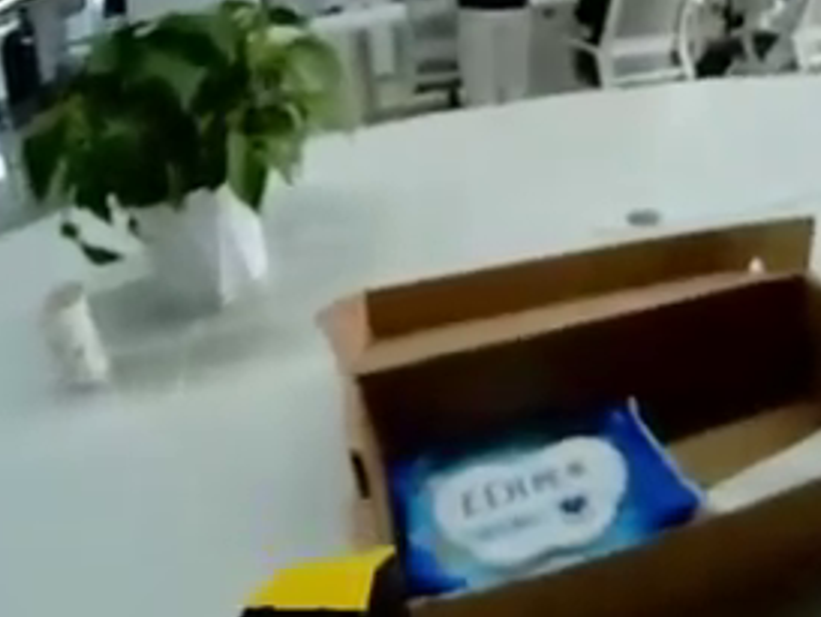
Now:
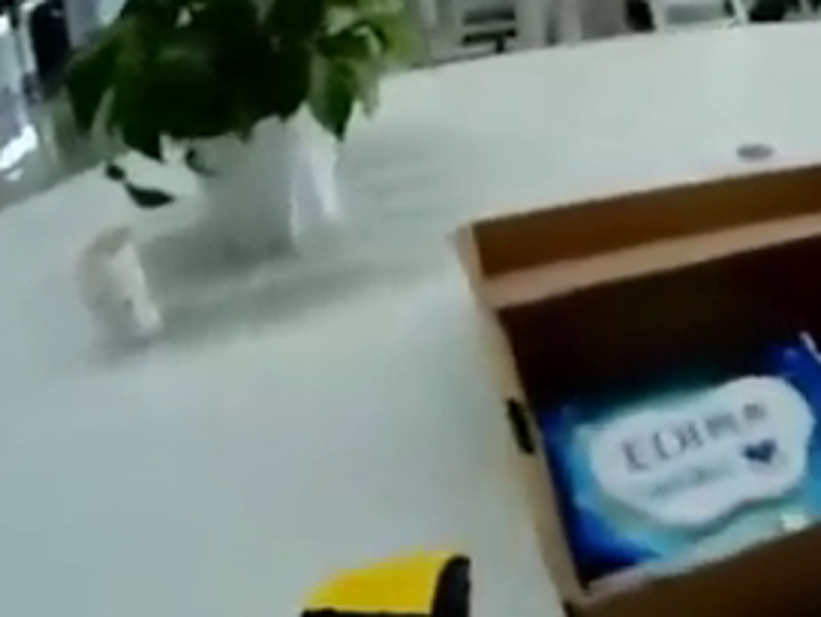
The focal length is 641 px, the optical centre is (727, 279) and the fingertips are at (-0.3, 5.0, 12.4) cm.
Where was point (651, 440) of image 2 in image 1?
[483, 491]
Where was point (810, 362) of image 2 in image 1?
[631, 425]
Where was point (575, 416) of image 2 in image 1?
[428, 467]
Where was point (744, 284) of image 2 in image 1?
[579, 352]
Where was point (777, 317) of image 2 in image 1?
[613, 381]
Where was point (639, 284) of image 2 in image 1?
[480, 353]
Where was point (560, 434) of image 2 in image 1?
[409, 483]
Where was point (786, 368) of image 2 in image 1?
[611, 430]
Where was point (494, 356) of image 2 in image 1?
[351, 416]
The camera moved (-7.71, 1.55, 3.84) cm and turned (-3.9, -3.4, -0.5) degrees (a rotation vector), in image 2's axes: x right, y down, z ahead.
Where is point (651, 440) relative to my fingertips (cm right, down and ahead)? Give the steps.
Same point in image 1: (483, 491)
Lens distortion: too large to triangulate
Depth by eye ≈ 29.7 cm
Right of the camera ≈ -3.6 cm
Down from the camera ≈ 7.7 cm
From the fingertips = (right, down, depth) - fingertips = (-3.6, 7.7, 29.7) - (-0.3, 5.0, 12.4) = (-3.3, 2.7, 17.3) cm
Between the fingers? no
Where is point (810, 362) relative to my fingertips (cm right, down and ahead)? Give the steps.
Same point in image 1: (631, 425)
Lens distortion: small
With the camera's turn undone = (631, 425) rotated by (3.9, 3.4, 0.5) degrees = (670, 378)
Shift in x = 670 - 810 = -140 px
Pixels from centre = 670 - 727 = -57 px
Depth = (focal length · move right - pixels from centre · move ahead) / shift = (641 · (-7.71) - (-57) · 3.84) / (-140) = (-4942.11 - (-218.88)) / (-140) = -4723.23 / (-140) = 33.7 cm
Right of the camera = (x - centre x) · depth / focal length = (810 - 727) · 33.7 / 641 = 4.4 cm
Down from the camera = (y - centre y) · depth / focal length = (362 - 279) · 33.7 / 641 = 4.4 cm
From the fingertips = (right, down, depth) - fingertips = (4.4, 4.4, 33.7) - (-0.3, 5.0, 12.4) = (4.7, -0.6, 21.3) cm
Between the fingers? no
